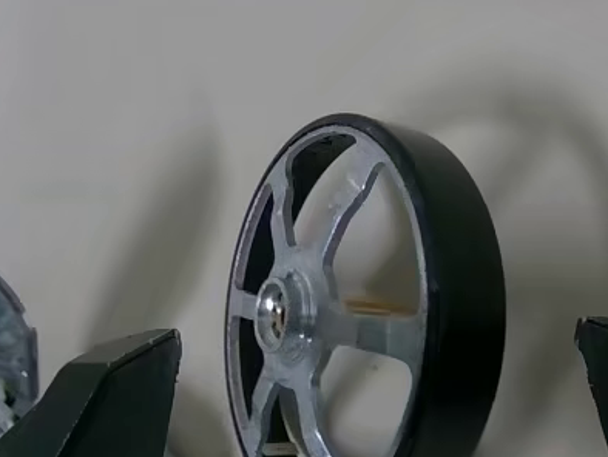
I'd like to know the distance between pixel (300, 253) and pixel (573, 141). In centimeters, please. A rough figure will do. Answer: ~6cm
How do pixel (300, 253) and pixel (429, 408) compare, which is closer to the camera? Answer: pixel (429, 408)
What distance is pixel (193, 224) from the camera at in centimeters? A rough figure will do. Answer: ~21cm
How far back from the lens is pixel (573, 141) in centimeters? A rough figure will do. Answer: ~12cm
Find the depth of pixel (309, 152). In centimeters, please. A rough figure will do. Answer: ~13cm
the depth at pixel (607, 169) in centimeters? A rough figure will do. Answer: ~12cm
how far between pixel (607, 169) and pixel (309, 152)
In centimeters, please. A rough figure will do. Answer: ~6cm
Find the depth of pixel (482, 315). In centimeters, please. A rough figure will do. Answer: ~9cm
